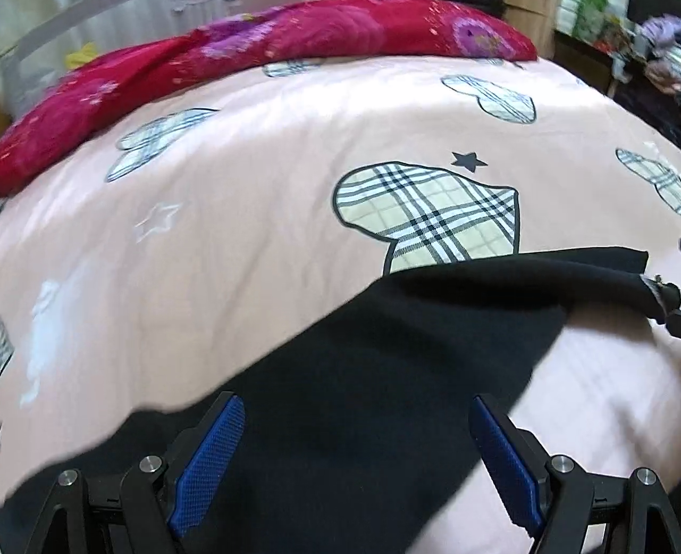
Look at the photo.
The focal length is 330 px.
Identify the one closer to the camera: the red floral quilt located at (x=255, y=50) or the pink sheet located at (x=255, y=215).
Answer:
the pink sheet
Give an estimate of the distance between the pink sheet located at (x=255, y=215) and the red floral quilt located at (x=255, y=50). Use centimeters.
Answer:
approx. 53.4 cm
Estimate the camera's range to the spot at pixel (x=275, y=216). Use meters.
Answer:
approx. 0.339 m
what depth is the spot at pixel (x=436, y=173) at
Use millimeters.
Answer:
approx. 381 mm
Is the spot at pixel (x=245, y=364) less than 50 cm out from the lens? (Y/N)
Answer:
Y
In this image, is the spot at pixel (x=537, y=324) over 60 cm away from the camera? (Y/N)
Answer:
N
